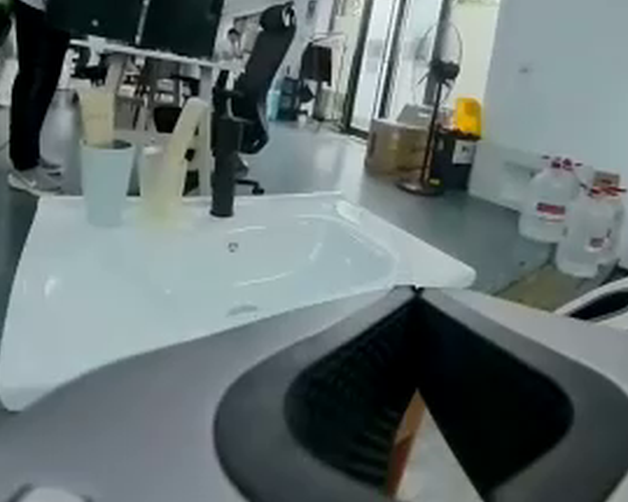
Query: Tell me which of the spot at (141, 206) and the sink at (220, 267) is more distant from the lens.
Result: Looks like the spot at (141, 206).
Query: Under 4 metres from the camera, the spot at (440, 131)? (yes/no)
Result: Yes
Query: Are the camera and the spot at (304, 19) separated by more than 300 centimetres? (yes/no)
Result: Yes
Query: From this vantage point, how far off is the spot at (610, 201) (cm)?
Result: Roughly 161.0 centimetres.
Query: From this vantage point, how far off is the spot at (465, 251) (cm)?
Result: Estimated at 184.9 centimetres.
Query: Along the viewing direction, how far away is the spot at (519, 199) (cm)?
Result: Looks like 253.2 centimetres.
